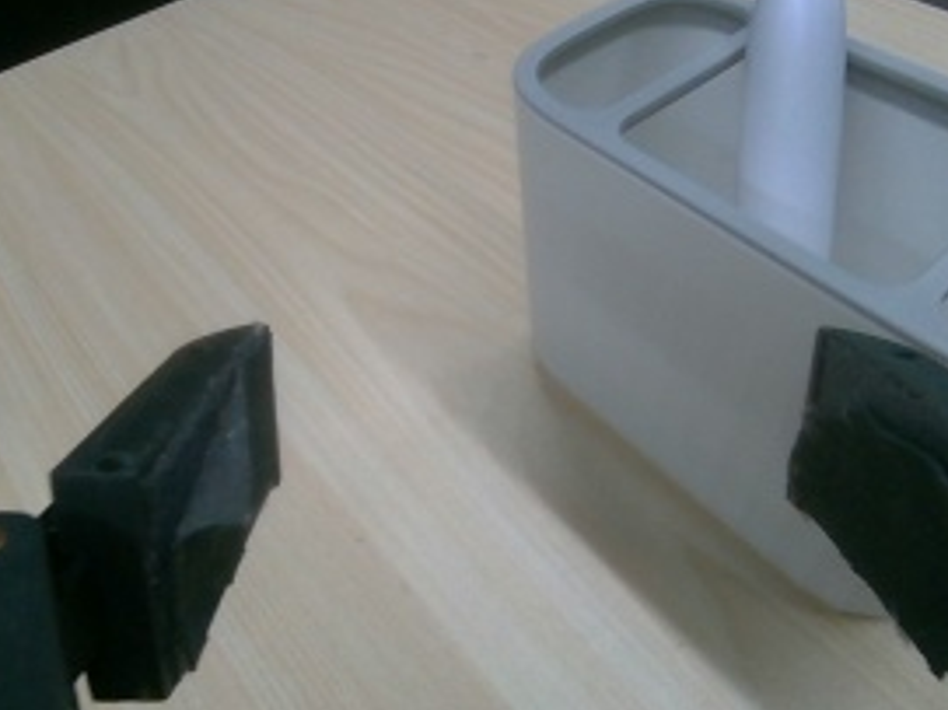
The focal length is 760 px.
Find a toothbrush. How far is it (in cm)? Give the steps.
Position in the image: (795, 29)
Opposite edges: (745, 73), (842, 79)
Apparent size = sqrt((842 - 745)**2 + (79 - 73)**2) = 97 px
Physical size ~ 2.3 cm
Distance from the camera = focal length * physical size / apparent size = 760 * 2.3 / 97 = 18.0 cm
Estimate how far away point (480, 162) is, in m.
0.350
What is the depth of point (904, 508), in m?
0.080
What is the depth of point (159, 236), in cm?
33.3
